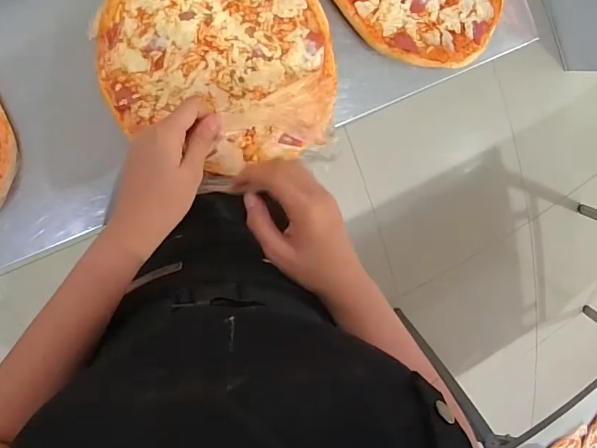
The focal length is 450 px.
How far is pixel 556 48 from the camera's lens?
1.415m

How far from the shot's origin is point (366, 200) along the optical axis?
54.70 inches

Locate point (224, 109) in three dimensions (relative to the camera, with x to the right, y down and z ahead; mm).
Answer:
(-70, -111, 419)

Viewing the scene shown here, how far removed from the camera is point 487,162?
4.798 ft

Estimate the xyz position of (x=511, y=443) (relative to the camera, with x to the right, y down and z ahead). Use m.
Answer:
(0.534, 0.495, 0.856)

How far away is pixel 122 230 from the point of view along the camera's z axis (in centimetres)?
30.8

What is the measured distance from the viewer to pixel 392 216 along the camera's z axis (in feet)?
4.683

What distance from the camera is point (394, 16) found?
0.443 m

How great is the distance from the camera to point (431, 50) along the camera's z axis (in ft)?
1.475

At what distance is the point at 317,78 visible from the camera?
434 millimetres

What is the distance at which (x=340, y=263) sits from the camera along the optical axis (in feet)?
1.120

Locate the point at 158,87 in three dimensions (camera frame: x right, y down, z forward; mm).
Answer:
(-134, -135, 406)
